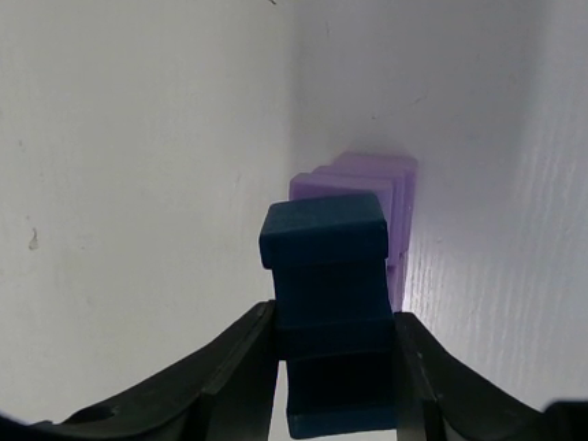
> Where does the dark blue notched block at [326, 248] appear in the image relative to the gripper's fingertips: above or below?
The dark blue notched block at [326, 248] appears above the gripper's fingertips in the image.
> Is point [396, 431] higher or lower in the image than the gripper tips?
In the image, point [396, 431] appears lower than the gripper tips.
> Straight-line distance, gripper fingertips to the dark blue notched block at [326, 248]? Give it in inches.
The dark blue notched block at [326, 248] is 1.2 inches away.
